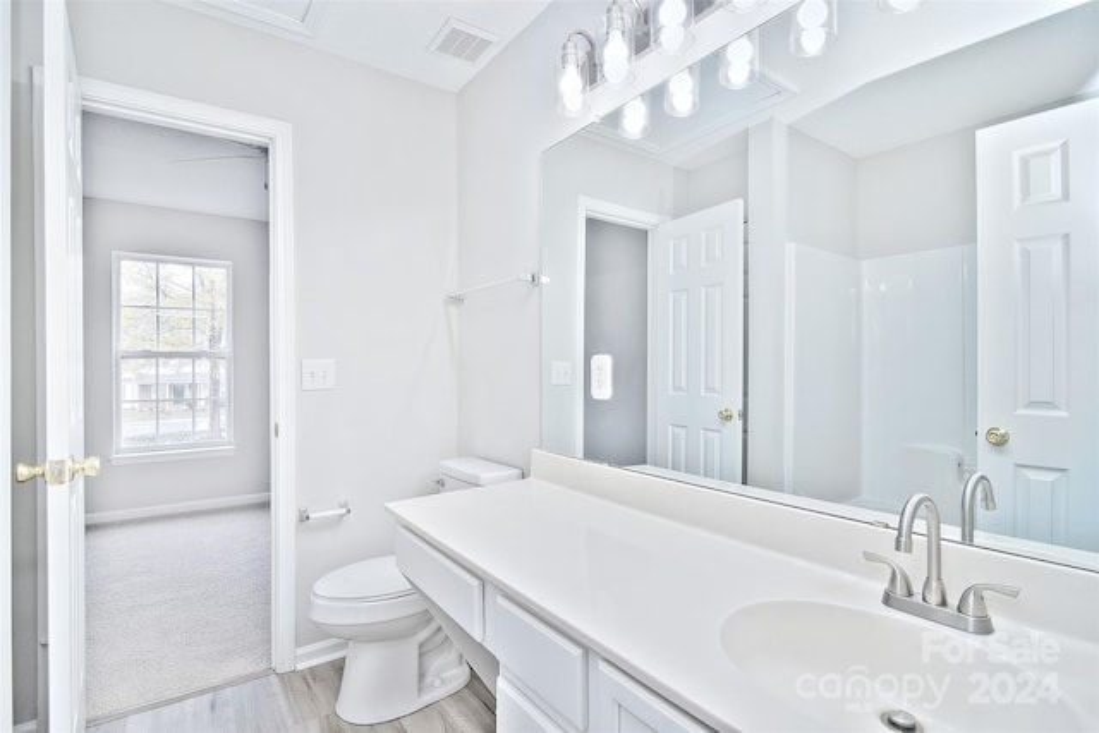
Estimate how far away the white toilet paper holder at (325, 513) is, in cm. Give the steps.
Endpoints: (297, 516), (351, 509)
Real size: about 21.2 cm
Apparent size = sqrt((351 - 297)^2 + (516 - 509)^2) = 54 px
Focal length: about 540 px
Distance from the camera = focal length * real size / apparent size = 540 * 21.2 / 54 = 212.0 cm
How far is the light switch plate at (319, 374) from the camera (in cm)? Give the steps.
Endpoints: (301, 374), (336, 374)
Real size: about 14.1 cm
Apparent size = 336 - 301 = 35 px
Distance from the camera = focal length * real size / apparent size = 540 * 14.1 / 35 = 217.5 cm
